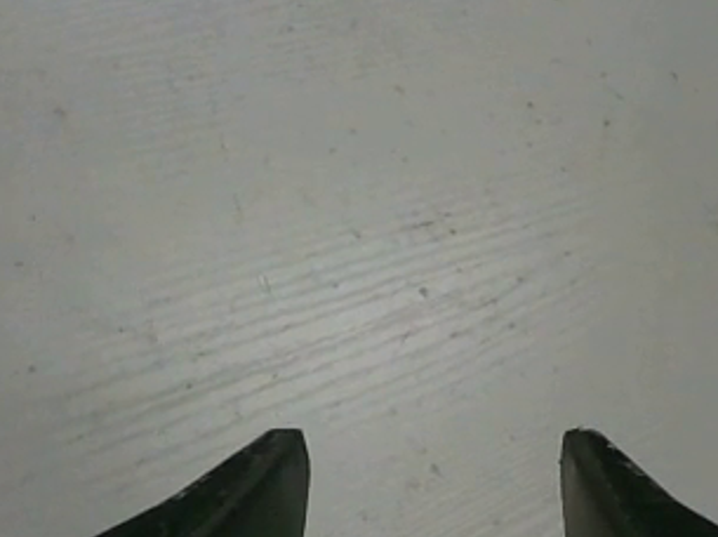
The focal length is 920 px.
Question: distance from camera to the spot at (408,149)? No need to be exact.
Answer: 28 centimeters.

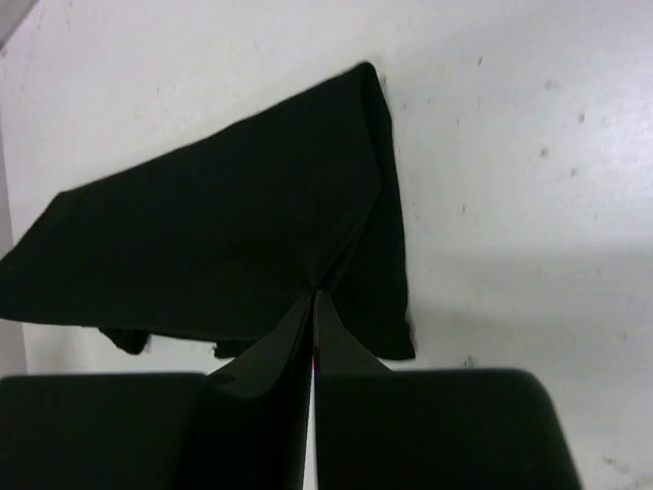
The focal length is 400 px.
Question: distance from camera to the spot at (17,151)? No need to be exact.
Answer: 60 centimeters.

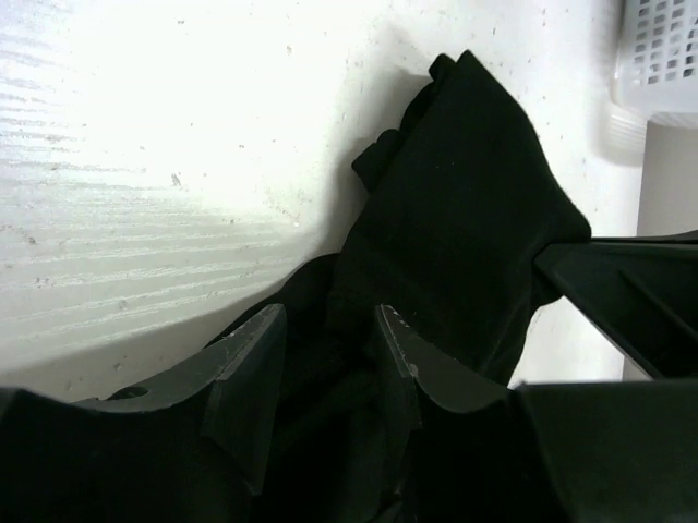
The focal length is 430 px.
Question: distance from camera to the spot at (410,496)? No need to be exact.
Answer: 8 centimeters.

